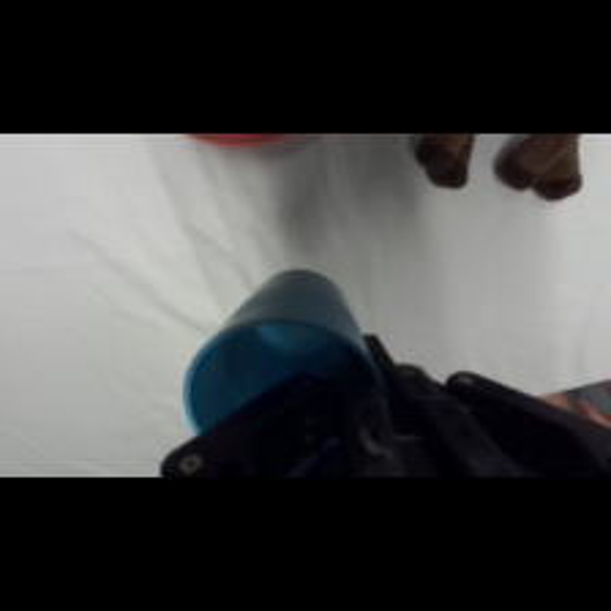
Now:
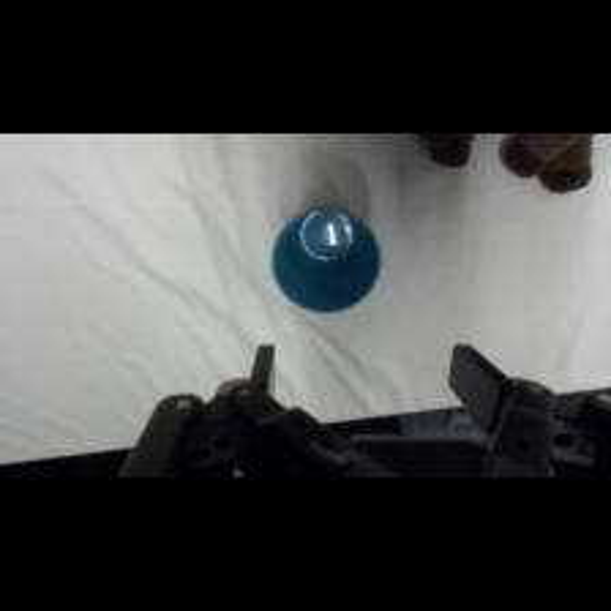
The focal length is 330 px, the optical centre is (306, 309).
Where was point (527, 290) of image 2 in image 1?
[536, 292]
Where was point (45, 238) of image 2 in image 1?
[72, 293]
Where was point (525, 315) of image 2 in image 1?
[537, 315]
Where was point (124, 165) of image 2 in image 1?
[145, 218]
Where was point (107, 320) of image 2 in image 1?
[136, 364]
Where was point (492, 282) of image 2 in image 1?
[501, 288]
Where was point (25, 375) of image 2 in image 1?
[57, 426]
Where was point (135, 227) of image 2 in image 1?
[158, 274]
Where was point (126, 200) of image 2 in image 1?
[149, 250]
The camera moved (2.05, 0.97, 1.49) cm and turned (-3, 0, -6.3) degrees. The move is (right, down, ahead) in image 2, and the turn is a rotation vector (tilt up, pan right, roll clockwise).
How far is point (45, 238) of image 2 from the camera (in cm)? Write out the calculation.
In image 1: (72, 293)
Lens distortion: small
Without the rotation = (72, 293) rotated by (3, 0, 6.3) degrees = (75, 250)
Parallax in x = 75 − 45 = 30 px
Pixels from centre = 75 − 306 = -231 px
Depth = (focal length × move right − pixels from centre × move ahead) / parallax = (330 × 2.05 − (-231) × 1.49) / 30 = (676.5 − (-344.19)) / 30 = 1020.69 / 30 = 34.0 cm
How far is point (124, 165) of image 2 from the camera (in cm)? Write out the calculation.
In image 1: (145, 218)
Lens distortion: small
Without the rotation = (145, 218) rotated by (3, 0, 6.3) degrees = (154, 182)
Parallax in x = 154 − 124 = 30 px
Pixels from centre = 154 − 306 = -152 px
Depth = (focal length × move right − pixels from centre × move ahead) / parallax = (330 × 2.05 − (-152) × 1.49) / 30 = (676.5 − (-226.48)) / 30 = 902.98 / 30 = 30.1 cm
